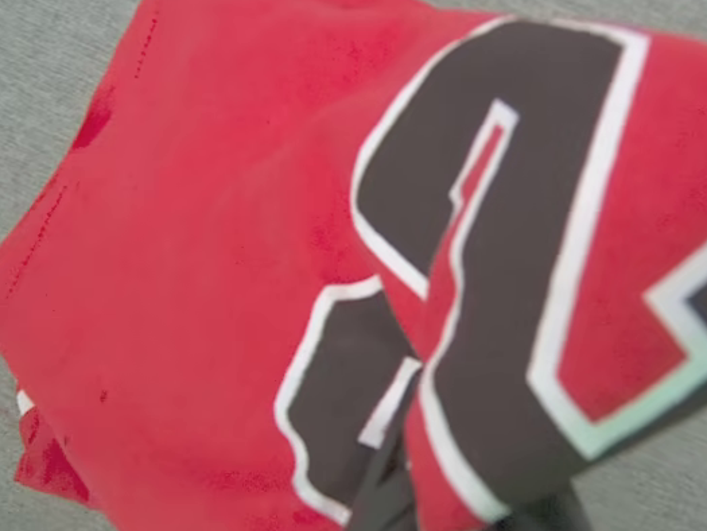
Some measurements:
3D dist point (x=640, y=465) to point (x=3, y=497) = 9 inches
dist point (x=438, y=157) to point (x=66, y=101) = 8 inches
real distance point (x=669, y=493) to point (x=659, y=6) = 7 inches
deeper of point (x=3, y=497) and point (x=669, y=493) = Point (x=3, y=497)
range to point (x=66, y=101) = 10 inches
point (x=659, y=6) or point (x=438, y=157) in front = Point (x=438, y=157)
